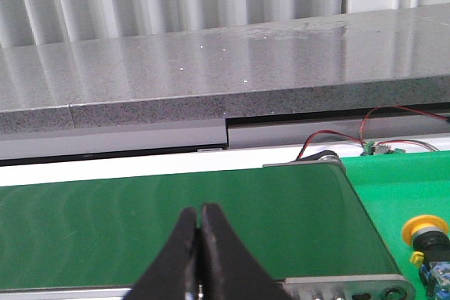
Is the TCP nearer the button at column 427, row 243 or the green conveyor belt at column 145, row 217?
the green conveyor belt
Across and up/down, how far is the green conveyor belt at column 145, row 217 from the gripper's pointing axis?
left: 5.0 cm / down: 12.0 cm
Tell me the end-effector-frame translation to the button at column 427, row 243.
right: 19.5 cm / down: 13.9 cm / forward: 18.5 cm
